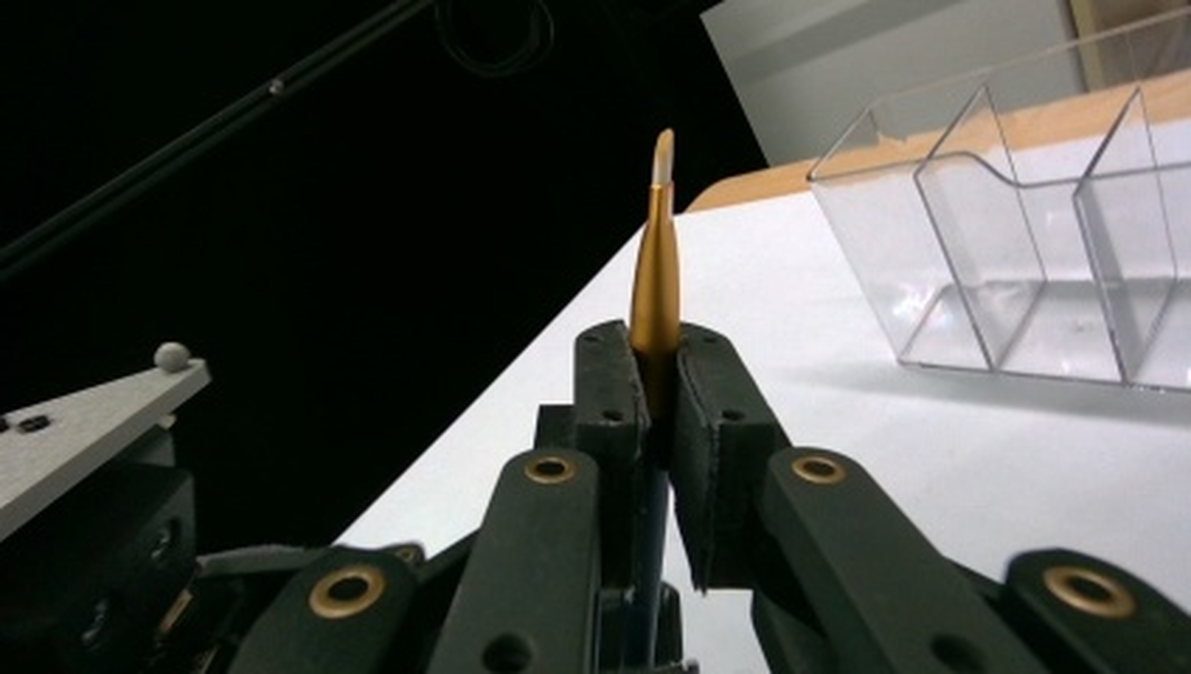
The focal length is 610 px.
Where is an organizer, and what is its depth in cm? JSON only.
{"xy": [1004, 181], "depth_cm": 18.2}
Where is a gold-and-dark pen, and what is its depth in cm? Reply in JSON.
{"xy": [655, 329], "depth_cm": 10.7}
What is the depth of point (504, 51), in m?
1.270
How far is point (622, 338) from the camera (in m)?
0.118
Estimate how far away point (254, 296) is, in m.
1.041
